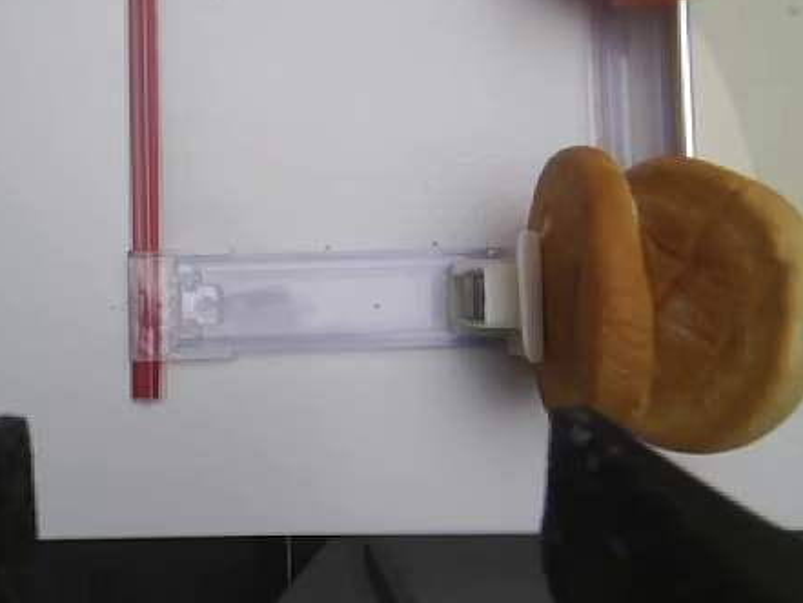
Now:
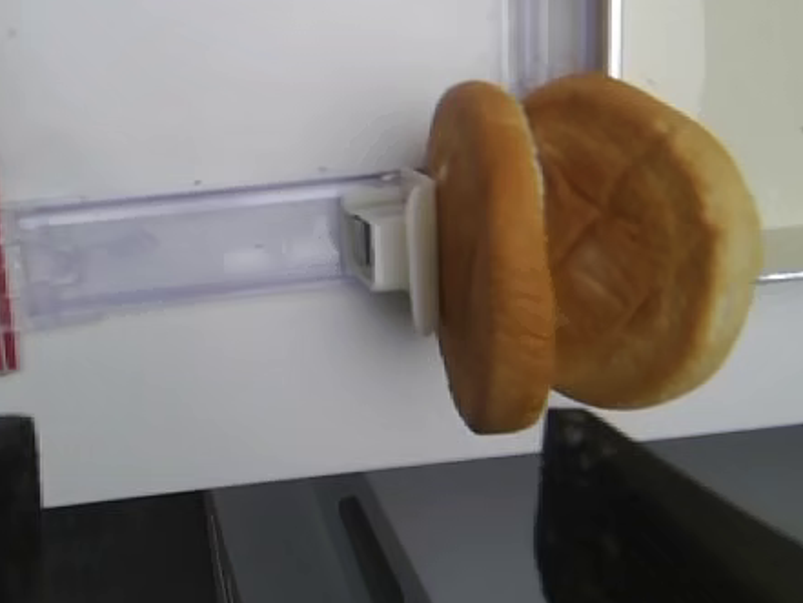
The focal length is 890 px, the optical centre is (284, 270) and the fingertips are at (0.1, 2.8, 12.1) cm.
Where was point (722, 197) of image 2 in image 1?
[791, 235]
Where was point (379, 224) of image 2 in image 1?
[490, 270]
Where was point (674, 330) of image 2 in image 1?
[758, 361]
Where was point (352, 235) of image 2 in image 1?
[461, 296]
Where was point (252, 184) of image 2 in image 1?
[374, 251]
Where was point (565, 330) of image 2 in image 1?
[658, 379]
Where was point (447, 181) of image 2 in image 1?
[550, 232]
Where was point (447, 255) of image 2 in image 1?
[550, 299]
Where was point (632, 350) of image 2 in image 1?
[721, 388]
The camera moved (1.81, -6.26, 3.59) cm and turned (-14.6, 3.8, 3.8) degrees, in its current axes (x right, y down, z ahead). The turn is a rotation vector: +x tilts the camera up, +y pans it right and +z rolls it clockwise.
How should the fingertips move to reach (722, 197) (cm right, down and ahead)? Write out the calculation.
Same point in image 1: (791, 235)
Lens distortion: small
Corrected for the turn = (791, 235) rotated by (14.6, -3.8, -3.8) degrees = (726, -27)
Parallax in y = -27 - 197 = -224 px
Pixels from centre = -27 - 270 = -297 px
Depth = (focal length × move down - pixels from centre × move ahead) / parallax = (890 × (-6.26) - (-297) × 3.59) / (-224) = (-5571.4 - (-1066.23)) / (-224) = -4505.17 / (-224) = 20.1 cm
Right of the camera = (x - centre x) × depth / focal length = (722 - 284) × 20.1 / 890 = 9.9 cm
Down from the camera = (y - centre y) × depth / focal length = (197 - 270) × 20.1 / 890 = -1.6 cm
Offset = (right, down, depth) - fingertips = (9.9, -1.6, 20.1) - (0.1, 2.8, 12.1) = (9.8, -4.4, 8.0) cm
Would closing now pinch that exact spot? no
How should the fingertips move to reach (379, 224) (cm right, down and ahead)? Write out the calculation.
Same point in image 1: (490, 270)
Lens distortion: small
Corrected for the turn = (490, 270) rotated by (14.6, -3.8, -3.8) degrees = (426, 28)
Parallax in y = 28 - 224 = -196 px
Pixels from centre = 28 - 270 = -242 px
Depth = (focal length × move down - pixels from centre × move ahead) / parallax = (890 × (-6.26) - (-242) × 3.59) / (-196) = (-5571.4 - (-868.78)) / (-196) = -4702.62 / (-196) = 24.0 cm
Right of the camera = (x - centre x) × depth / focal length = (379 - 284) × 24.0 / 890 = 2.6 cm
Down from the camera = (y - centre y) × depth / focal length = (224 - 270) × 24.0 / 890 = -1.2 cm
Offset = (right, down, depth) - fingertips = (2.6, -1.2, 24.0) - (0.1, 2.8, 12.1) = (2.5, -4.0, 11.9) cm
Would closing now pinch that exact spot? no
